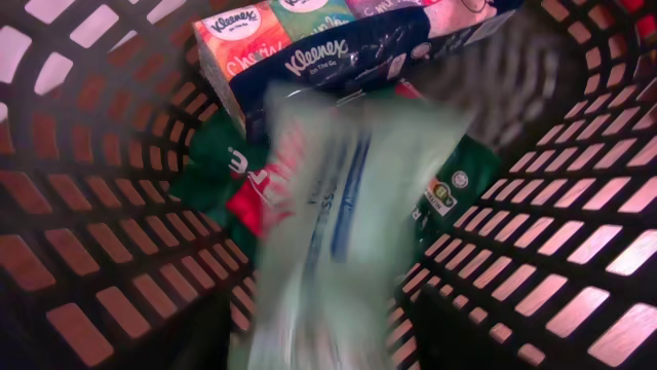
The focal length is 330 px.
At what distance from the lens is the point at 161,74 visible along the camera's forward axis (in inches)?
8.88

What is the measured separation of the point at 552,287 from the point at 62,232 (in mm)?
226

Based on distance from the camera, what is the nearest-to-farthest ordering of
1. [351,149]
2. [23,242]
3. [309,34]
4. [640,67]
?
[23,242] → [309,34] → [351,149] → [640,67]

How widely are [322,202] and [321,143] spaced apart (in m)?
0.04

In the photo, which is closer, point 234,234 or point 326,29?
point 326,29

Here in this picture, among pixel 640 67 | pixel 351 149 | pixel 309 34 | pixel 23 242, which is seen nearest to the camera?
pixel 23 242

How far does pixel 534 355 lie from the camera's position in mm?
134

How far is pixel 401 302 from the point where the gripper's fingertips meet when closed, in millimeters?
165

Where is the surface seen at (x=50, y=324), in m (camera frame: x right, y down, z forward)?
(-0.096, 0.048, 0.114)

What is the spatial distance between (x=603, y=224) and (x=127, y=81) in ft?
0.93

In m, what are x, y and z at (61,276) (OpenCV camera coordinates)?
(-0.106, 0.036, 0.130)

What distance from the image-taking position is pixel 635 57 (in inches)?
10.45

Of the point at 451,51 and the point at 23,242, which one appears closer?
the point at 23,242

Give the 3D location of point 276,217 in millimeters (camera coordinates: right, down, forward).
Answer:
(-38, 23, 245)

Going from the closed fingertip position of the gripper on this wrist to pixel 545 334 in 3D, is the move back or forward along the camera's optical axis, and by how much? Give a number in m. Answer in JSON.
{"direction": "forward", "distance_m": 0.043}

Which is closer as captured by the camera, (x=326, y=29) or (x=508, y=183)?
(x=326, y=29)

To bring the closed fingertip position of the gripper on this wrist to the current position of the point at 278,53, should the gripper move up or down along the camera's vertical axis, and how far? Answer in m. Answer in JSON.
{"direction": "up", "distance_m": 0.113}

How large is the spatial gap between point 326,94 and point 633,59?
25.1cm

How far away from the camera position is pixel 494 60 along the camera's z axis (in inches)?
12.78

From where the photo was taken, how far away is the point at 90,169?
0.19m

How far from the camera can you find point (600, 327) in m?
0.12

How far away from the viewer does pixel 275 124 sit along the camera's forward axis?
23.9 centimetres

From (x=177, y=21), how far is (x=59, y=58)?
68 millimetres

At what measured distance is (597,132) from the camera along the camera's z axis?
242 mm

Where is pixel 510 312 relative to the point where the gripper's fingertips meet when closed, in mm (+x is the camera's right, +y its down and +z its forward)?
(91, 29, 68)

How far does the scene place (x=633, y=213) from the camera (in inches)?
6.16

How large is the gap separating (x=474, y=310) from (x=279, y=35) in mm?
197
